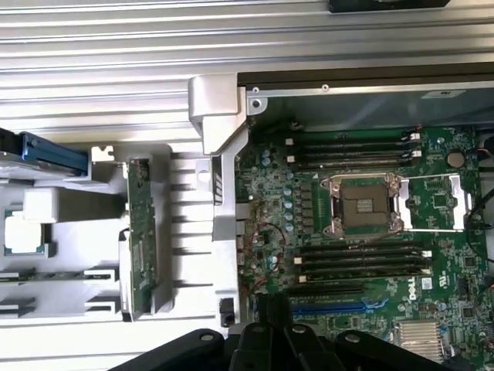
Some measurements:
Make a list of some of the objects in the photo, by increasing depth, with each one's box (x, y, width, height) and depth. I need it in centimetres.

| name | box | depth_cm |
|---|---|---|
| black plastic part | [109, 329, 116, 42] | 9.4 |
| black plastic part | [219, 298, 16, 30] | 20.7 |
| green circuit board | [127, 159, 30, 153] | 32.3 |
| silver heatsink | [398, 320, 45, 42] | 34.7 |
| black plastic part | [457, 277, 12, 21] | 35.2 |
| black plastic part | [285, 283, 79, 15] | 35.3 |
| black plastic part | [300, 240, 125, 14] | 35.5 |
| green motherboard | [235, 127, 259, 242] | 35.8 |
| computer processor chip | [320, 173, 81, 65] | 36.0 |
| green circuit board | [235, 128, 259, 241] | 36.0 |

